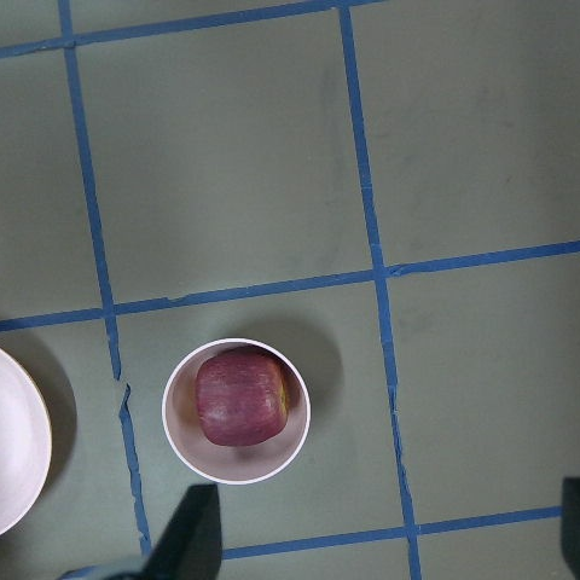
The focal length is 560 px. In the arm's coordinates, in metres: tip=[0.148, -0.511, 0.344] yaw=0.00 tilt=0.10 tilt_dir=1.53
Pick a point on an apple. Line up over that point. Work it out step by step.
Apple: pixel (242, 398)
Spot straight below the gripper: (361, 355)
Offset right in the image ≈ -0.100 m
Offset up in the image ≈ -0.027 m
Image right, in the arm's axes = (cos(yaw), sin(yaw)) = (cos(0.00), sin(0.00)) = (1.000, 0.000)
Image up, in the arm's axes = (-sin(yaw), cos(yaw)) = (0.000, 1.000)
Move = offset right · image right + offset up · image up = -0.100 · (1.000, 0.000) + (-0.027) · (0.000, 1.000) = (-0.100, -0.027) m
New position = tip + move = (0.148, -0.511) + (-0.100, -0.027) = (0.048, -0.538) m
Length of the move = √((-0.100)² + (-0.027)²) = 0.104 m
Already lined up (within 0.02 m)? 0.104 ≥ 0.02, so no
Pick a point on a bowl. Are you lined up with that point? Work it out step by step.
Bowl: pixel (237, 465)
Spot straight below the gripper: (361, 355)
Offset right in the image ≈ -0.111 m
Offset up in the image ≈ -0.091 m
Image right, in the arm's axes = (cos(yaw), sin(yaw)) = (cos(0.00), sin(0.00)) = (1.000, 0.000)
Image up, in the arm's axes = (-sin(yaw), cos(yaw)) = (0.000, 1.000)
Move = offset right · image right + offset up · image up = -0.111 · (1.000, 0.000) + (-0.091) · (0.000, 1.000) = (-0.111, -0.091) m
New position = tip + move = (0.148, -0.511) + (-0.111, -0.091) = (0.037, -0.602) m
Length of the move = √((-0.111)² + (-0.091)²) = 0.144 m
Lined up (within 0.02 m)? 0.144 ≥ 0.02, so no
